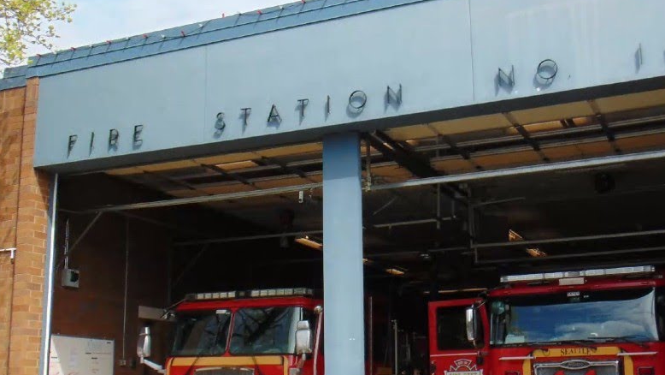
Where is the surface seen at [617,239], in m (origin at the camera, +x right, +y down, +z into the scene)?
(6.87, 1.24, 20.00)

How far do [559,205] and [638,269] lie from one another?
551 centimetres

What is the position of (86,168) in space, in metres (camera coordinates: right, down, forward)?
(-3.64, -0.28, 12.78)

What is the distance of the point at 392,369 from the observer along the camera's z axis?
14.3 m

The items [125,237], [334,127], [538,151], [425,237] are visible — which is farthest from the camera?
[425,237]

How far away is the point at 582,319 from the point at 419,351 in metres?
4.66

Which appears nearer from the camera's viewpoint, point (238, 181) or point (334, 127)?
point (334, 127)

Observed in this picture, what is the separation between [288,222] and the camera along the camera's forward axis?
16990 mm

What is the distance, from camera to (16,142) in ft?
43.1

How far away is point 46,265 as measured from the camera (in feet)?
42.1

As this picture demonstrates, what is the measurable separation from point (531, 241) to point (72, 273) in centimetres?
777

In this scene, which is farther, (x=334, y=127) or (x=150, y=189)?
(x=150, y=189)

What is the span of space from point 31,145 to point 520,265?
12376 millimetres

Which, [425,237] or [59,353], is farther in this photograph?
[425,237]

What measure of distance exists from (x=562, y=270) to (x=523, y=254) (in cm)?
878

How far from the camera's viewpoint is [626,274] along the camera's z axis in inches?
442

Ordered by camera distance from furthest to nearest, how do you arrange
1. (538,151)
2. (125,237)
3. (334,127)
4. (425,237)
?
(425,237), (125,237), (538,151), (334,127)

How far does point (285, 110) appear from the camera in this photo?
1101cm

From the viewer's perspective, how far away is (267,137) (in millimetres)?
11159

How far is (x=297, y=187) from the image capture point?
1162 cm

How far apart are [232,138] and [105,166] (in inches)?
97.3

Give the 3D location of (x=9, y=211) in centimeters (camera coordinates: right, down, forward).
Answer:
(-483, 36, 1293)

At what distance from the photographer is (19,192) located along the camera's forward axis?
1292cm
